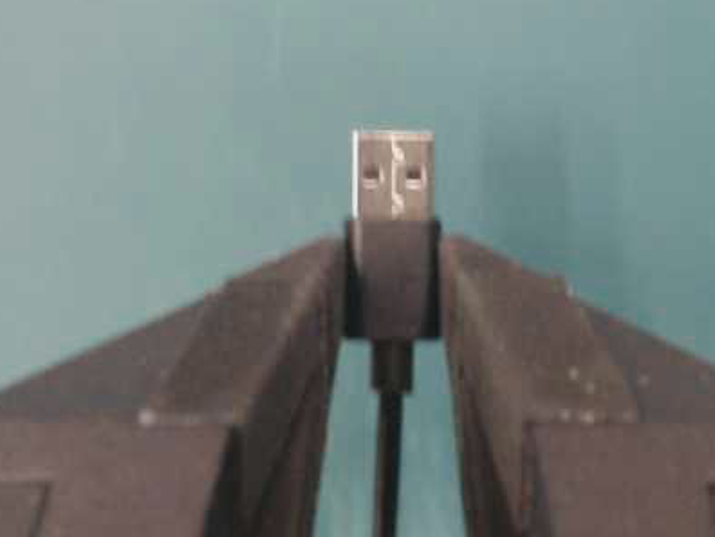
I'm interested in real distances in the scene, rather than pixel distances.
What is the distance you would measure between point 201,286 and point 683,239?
0.277 feet

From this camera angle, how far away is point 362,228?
6.42 inches

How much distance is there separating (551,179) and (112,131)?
0.078m

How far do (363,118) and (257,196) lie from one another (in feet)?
0.076

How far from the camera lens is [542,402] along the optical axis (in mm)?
88

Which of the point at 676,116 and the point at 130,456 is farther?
the point at 676,116

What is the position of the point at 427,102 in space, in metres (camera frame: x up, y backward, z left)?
(0.029, -0.207, -0.012)

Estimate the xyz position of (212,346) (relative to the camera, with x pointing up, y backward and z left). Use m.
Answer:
(-0.007, -0.101, 0.012)

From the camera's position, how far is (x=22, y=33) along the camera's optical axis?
212mm

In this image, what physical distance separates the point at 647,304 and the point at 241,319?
11.1 centimetres

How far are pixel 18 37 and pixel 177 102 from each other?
0.102 feet

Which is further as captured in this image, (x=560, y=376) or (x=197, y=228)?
(x=197, y=228)

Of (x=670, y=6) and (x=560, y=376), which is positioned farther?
(x=670, y=6)

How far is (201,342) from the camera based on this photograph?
0.103 m

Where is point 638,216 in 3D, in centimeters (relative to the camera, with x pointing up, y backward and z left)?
(0.9, -20.4, -4.9)

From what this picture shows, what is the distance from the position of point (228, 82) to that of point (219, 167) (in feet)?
0.050

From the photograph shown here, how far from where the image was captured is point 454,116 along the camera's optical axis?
20.7 centimetres

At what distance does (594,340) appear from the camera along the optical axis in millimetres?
102

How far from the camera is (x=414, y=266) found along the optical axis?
0.163 m

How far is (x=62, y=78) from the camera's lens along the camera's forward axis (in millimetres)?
210

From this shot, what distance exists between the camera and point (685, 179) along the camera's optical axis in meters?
0.205
